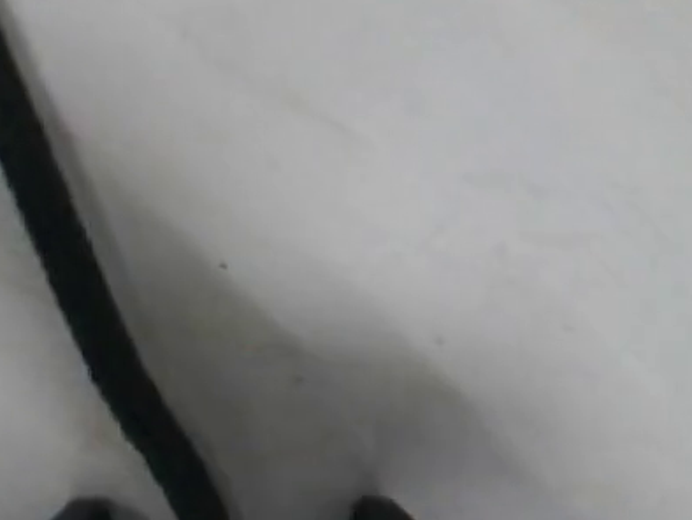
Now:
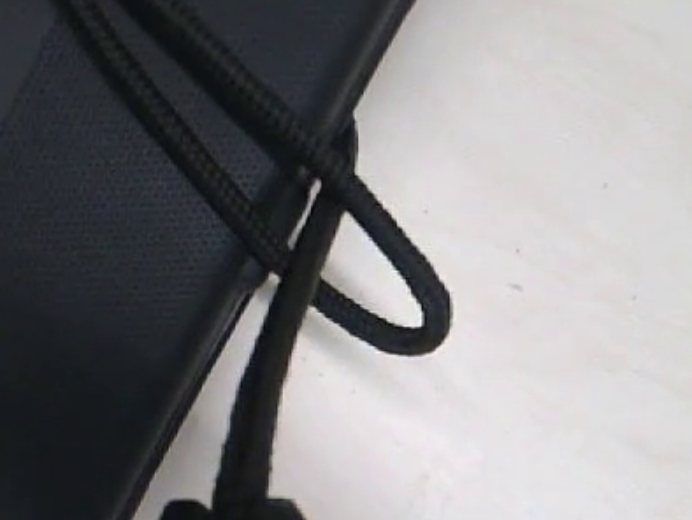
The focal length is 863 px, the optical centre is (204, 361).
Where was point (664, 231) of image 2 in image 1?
out of view
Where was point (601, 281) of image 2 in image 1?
out of view
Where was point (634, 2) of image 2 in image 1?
out of view
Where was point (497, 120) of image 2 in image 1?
out of view
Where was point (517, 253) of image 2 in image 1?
out of view
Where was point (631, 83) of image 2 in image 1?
out of view
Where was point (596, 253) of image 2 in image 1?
out of view
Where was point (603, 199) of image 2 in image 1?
out of view
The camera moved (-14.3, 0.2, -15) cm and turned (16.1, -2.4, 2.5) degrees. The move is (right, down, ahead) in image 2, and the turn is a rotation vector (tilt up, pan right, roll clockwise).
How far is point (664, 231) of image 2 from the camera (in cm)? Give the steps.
Match in image 1: out of view, so can't triangulate
Depth by eye ~ 27.0 cm
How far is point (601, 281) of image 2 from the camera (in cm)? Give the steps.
Match in image 1: out of view, so can't triangulate
Depth by eye ~ 26.9 cm
